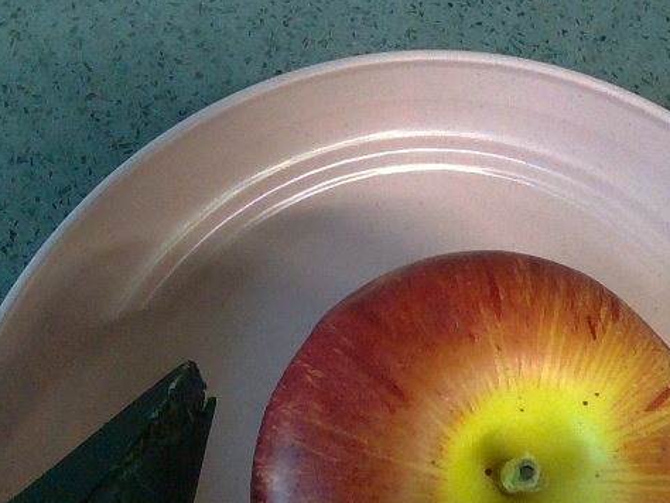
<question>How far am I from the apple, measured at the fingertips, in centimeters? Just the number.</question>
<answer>2.9</answer>
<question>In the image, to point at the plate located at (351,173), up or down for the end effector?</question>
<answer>up</answer>
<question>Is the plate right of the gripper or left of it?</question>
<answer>left</answer>
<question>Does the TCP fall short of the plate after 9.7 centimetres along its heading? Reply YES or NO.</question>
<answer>NO</answer>
